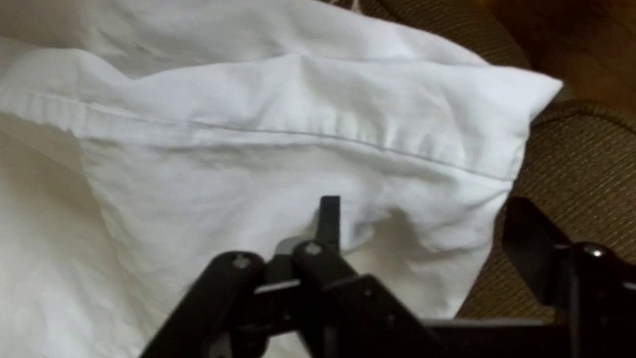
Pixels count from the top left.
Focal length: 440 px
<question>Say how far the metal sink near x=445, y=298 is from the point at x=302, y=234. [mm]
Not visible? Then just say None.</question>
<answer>None</answer>
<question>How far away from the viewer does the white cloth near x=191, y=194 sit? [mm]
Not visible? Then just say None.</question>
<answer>163 mm</answer>
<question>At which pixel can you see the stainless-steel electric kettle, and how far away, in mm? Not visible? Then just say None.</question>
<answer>None</answer>
